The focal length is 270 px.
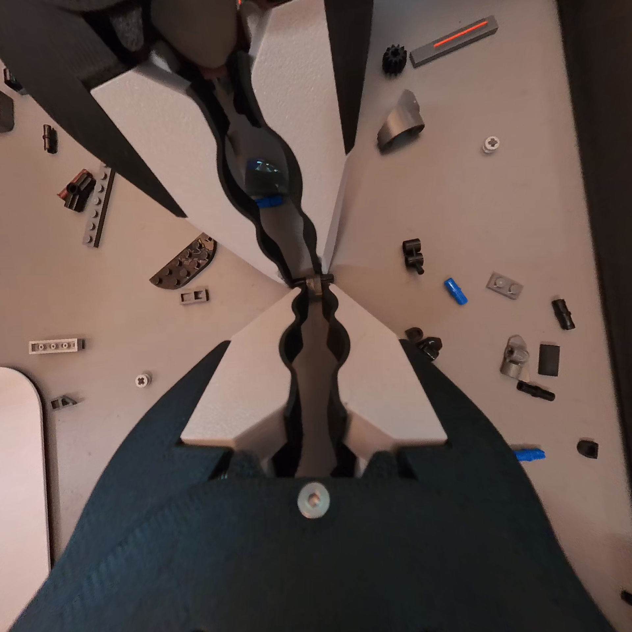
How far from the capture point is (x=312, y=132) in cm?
8.9

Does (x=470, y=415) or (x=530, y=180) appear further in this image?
(x=530, y=180)

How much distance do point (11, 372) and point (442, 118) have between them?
301mm

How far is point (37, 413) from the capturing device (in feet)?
0.533

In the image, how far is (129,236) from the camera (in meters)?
0.165

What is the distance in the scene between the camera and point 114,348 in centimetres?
16.3

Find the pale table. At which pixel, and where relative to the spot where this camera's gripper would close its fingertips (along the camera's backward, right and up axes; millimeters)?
[444, 205], offset (3, 72, 47)

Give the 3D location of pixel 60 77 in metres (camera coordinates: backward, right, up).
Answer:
(-0.067, -0.065, 0.060)

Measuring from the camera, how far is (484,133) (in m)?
0.148

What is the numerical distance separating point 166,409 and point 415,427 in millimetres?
64

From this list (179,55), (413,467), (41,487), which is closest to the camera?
(413,467)

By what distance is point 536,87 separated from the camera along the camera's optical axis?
5.76 inches

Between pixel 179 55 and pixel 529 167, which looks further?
pixel 529 167

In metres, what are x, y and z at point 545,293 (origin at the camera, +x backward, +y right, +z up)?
(-0.142, 0.123, 0.012)

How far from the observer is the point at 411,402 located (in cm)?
7.2

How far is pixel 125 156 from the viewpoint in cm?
8.2

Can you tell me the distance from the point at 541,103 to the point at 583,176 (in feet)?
0.152

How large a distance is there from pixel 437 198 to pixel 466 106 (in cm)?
5.5
